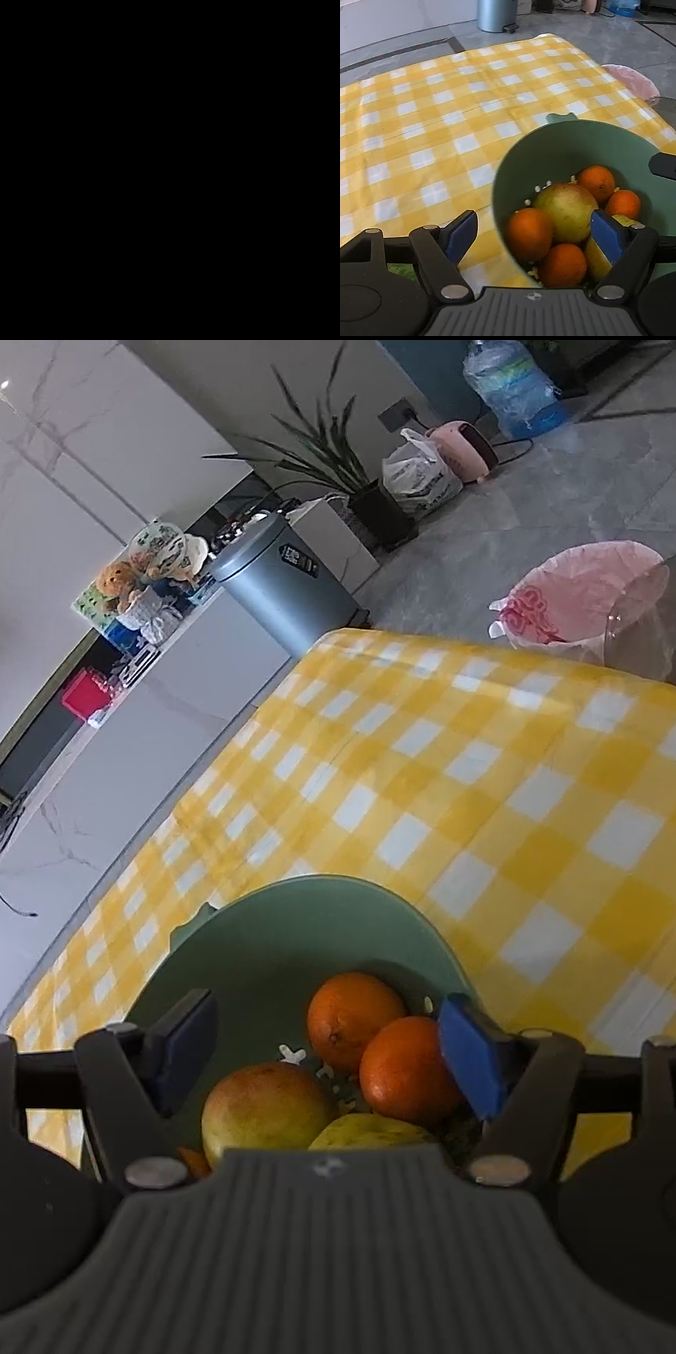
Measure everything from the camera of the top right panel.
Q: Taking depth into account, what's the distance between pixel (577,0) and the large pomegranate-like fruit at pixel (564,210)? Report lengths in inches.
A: Somewhere around 79.1 inches.
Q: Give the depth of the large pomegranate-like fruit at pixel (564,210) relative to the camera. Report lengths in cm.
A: Looks like 23.1 centimeters.
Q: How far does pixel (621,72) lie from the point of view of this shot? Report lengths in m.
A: That's 0.833 meters.
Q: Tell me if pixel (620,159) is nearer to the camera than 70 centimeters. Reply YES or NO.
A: YES.
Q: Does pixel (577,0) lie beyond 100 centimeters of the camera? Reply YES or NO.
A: YES.
